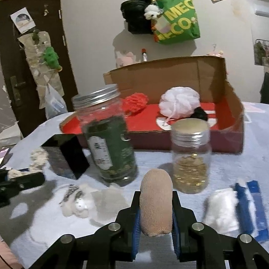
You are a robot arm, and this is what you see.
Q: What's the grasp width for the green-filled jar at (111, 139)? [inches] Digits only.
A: 2.0
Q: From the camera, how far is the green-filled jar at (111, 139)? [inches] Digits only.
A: 6.8
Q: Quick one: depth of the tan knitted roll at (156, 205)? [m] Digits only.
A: 0.091
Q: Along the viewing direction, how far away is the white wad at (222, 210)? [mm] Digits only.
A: 129
